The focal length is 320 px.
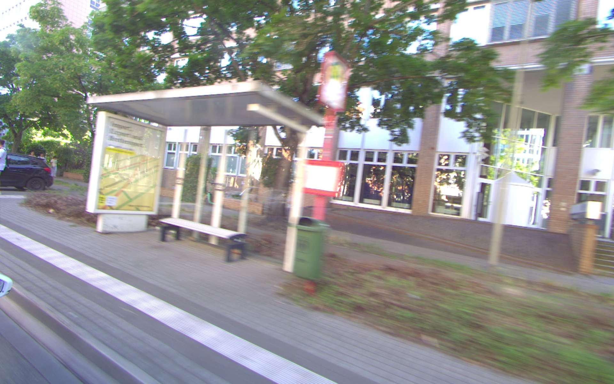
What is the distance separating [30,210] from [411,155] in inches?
605

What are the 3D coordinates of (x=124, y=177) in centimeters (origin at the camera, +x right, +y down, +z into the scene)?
(-374, -45, 644)

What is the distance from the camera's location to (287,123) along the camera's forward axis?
4.53 metres

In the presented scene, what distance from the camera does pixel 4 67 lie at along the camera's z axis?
2017 centimetres

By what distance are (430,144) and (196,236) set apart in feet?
41.2

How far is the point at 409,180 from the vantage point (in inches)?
1200

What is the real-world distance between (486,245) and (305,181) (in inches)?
396

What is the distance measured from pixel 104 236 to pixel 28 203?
4.75 metres

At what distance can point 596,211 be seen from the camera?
30.9ft

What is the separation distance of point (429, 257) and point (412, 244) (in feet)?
9.23

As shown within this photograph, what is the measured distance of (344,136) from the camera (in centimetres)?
1827

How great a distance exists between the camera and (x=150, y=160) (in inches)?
268

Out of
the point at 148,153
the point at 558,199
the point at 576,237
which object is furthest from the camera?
the point at 558,199

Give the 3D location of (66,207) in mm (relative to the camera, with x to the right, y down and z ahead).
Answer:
(-5815, 166, 7581)

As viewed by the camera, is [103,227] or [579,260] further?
[579,260]

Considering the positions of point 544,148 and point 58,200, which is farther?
point 544,148

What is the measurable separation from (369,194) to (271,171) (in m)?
7.45

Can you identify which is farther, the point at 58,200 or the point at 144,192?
the point at 58,200

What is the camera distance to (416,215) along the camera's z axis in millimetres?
14089

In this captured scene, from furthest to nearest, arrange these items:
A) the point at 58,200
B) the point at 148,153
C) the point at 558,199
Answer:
1. the point at 558,199
2. the point at 58,200
3. the point at 148,153

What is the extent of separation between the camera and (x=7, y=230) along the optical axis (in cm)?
570

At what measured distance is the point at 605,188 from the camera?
60.1 feet

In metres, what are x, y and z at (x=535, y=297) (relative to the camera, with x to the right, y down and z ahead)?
(3.92, 1.61, 5.44)
